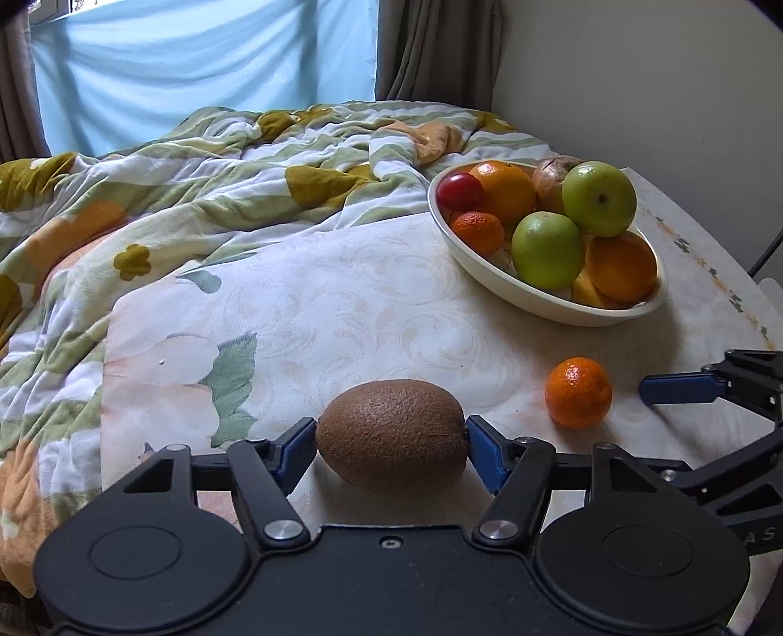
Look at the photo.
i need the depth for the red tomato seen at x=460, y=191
About 9 inches.
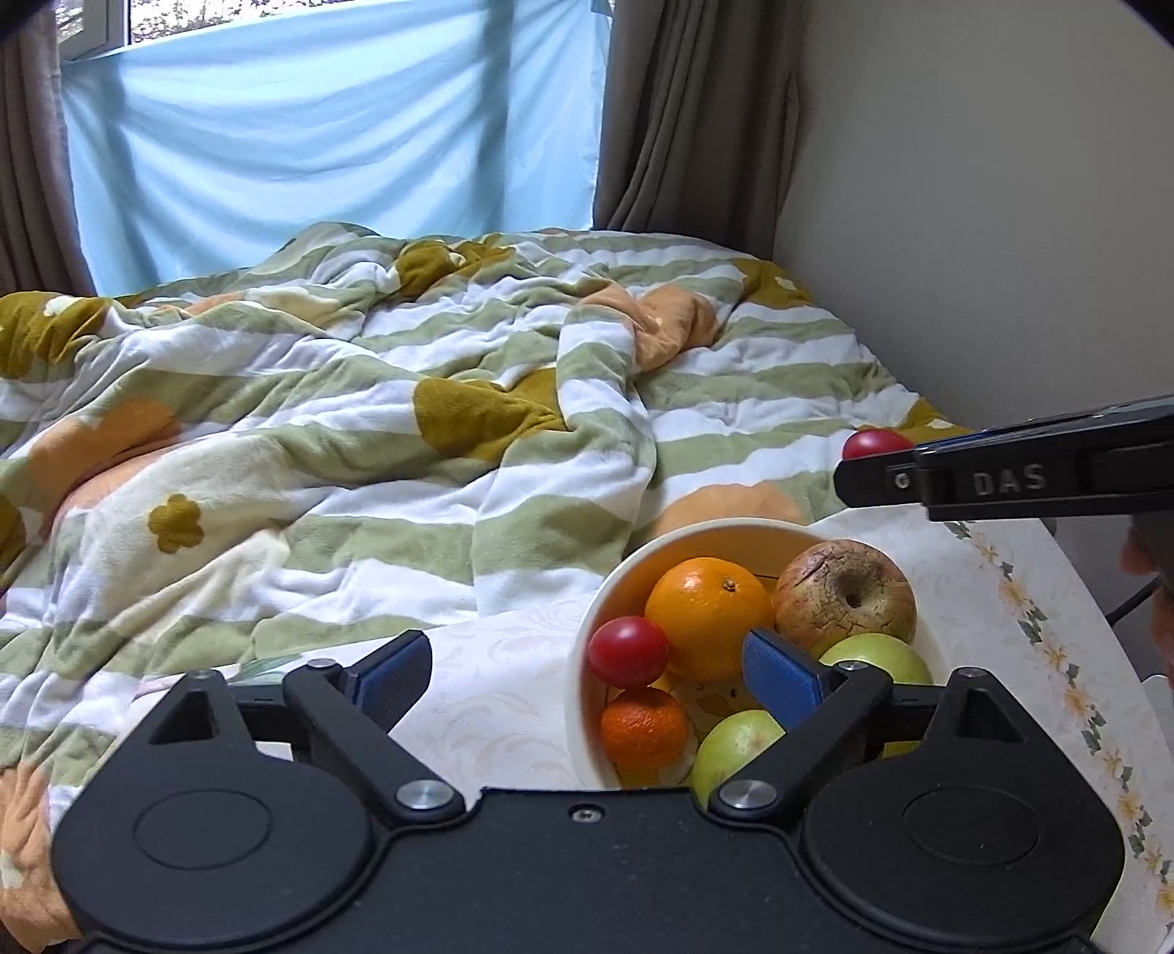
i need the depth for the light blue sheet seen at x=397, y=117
About 37 inches.
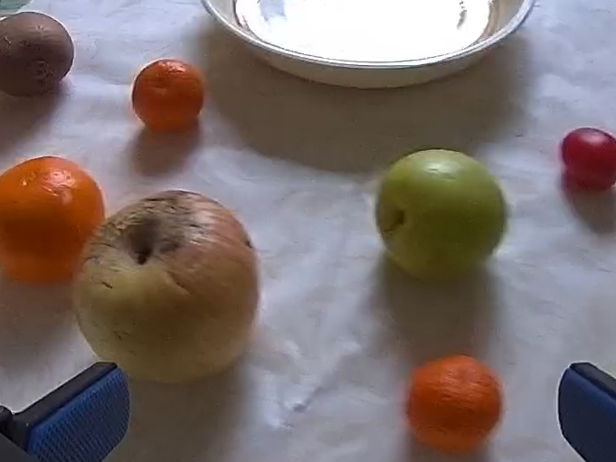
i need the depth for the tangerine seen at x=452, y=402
About 9 inches.
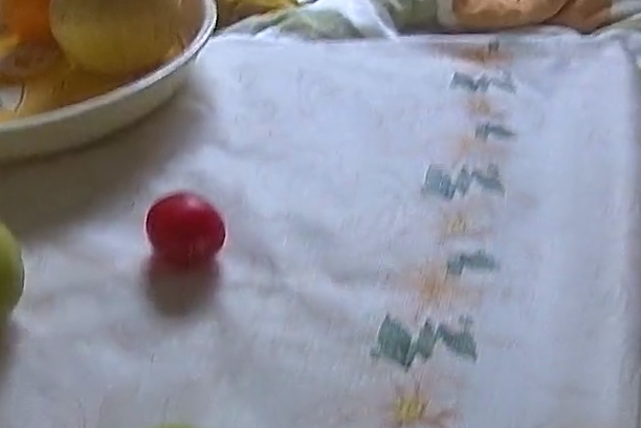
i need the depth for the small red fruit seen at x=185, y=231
About 12 inches.
